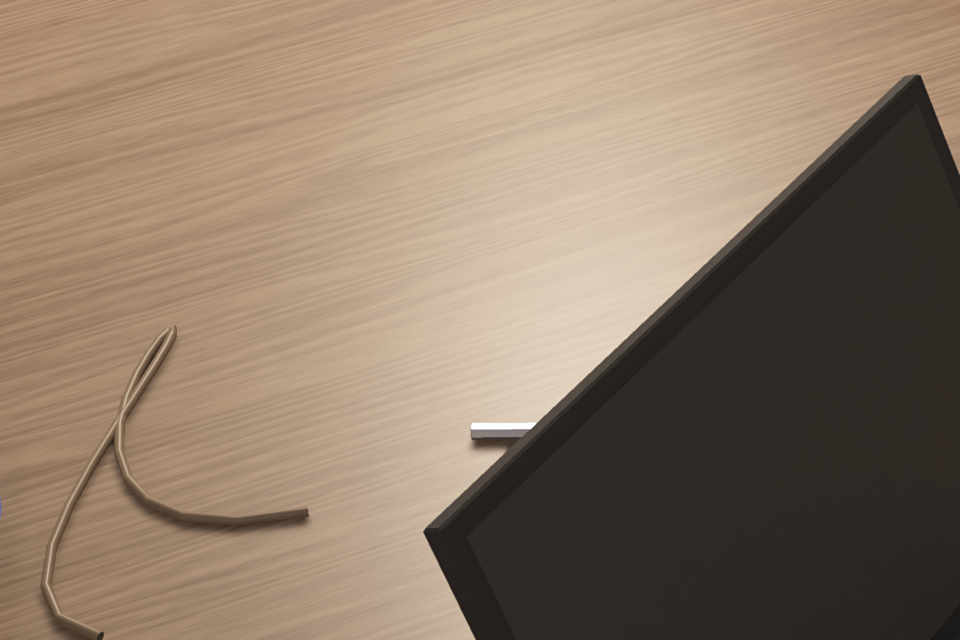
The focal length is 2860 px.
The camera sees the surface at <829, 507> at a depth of 42.6 inches.
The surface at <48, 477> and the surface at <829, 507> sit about 14.6 inches from each other.
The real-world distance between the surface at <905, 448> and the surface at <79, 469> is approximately 14.8 inches.
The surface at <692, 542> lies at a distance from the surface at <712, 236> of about 14.8 inches.
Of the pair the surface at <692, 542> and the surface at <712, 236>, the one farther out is the surface at <712, 236>.
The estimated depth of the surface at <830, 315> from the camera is 42.8 inches.
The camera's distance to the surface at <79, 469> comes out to 49.9 inches.
